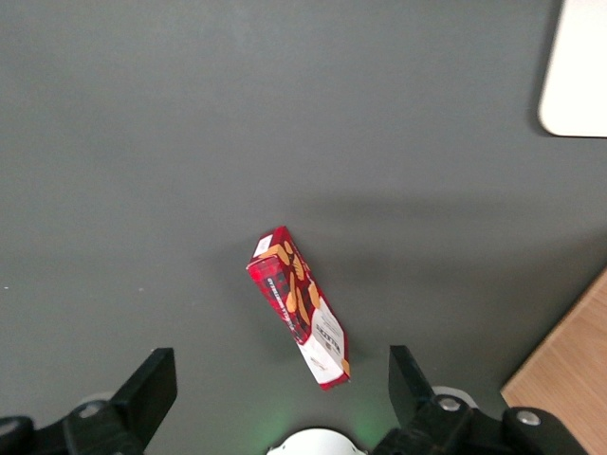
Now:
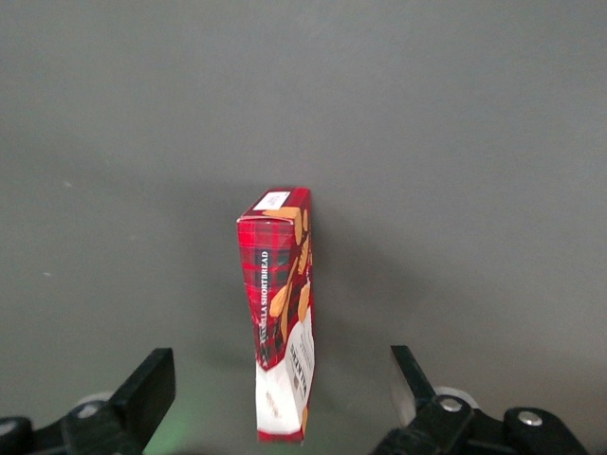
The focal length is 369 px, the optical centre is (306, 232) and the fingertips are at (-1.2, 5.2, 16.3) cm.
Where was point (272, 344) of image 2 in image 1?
[299, 328]
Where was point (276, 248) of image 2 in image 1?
[274, 274]
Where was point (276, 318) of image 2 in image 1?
[294, 312]
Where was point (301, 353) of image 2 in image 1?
[326, 327]
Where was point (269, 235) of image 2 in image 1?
[267, 268]
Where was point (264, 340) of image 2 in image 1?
[293, 328]
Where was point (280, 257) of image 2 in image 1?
[279, 277]
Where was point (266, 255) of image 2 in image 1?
[270, 280]
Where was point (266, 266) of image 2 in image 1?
[273, 286]
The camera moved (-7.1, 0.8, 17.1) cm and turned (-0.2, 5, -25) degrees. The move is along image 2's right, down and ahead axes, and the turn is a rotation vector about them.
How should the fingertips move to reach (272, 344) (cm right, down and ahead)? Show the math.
In image 1: (299, 328)
Lens distortion: small
Without the rotation = (299, 328) rotated by (0.2, -5, 25) degrees = (228, 309)
Disparity in x = 228 - 272 = -44 px
Pixels from centre = 228 - 306 = -78 px
Depth = (focal length * move right - pixels from centre * move ahead) / disparity = (369 * (-7.1) - (-78) * 17.1) / (-44) = (-2619.9 - (-1333.8)) / (-44) = -1286.1 / (-44) = 29.2 cm
Right of the camera = (x - centre x) * depth / focal length = (272 - 306) * 29.2 / 369 = -2.7 cm
Down from the camera = (y - centre y) * depth / focal length = (344 - 232) * 29.2 / 369 = 8.9 cm
Offset = (right, down, depth) - fingertips = (-2.7, 8.9, 29.2) - (-1.2, 5.2, 16.3) = (-1.5, 3.7, 12.9) cm
If I closed now, would that point be between the fingertips? no
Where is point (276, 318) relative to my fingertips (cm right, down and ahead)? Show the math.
In image 1: (294, 312)
Lens distortion: small
Without the rotation = (294, 312) rotated by (0.2, -5, 25) degrees = (230, 292)
Disparity in x = 230 - 276 = -46 px
Pixels from centre = 230 - 306 = -76 px
Depth = (focal length * move right - pixels from centre * move ahead) / disparity = (369 * (-7.1) - (-76) * 17.1) / (-46) = (-2619.9 - (-1299.6)) / (-46) = -1320.3 / (-46) = 28.7 cm
Right of the camera = (x - centre x) * depth / focal length = (276 - 306) * 28.7 / 369 = -2.3 cm
Down from the camera = (y - centre y) * depth / focal length = (318 - 232) * 28.7 / 369 = 6.7 cm
Offset = (right, down, depth) - fingertips = (-2.3, 6.7, 28.7) - (-1.2, 5.2, 16.3) = (-1.1, 1.5, 12.4) cm
If I closed now, would that point be between the fingertips? no
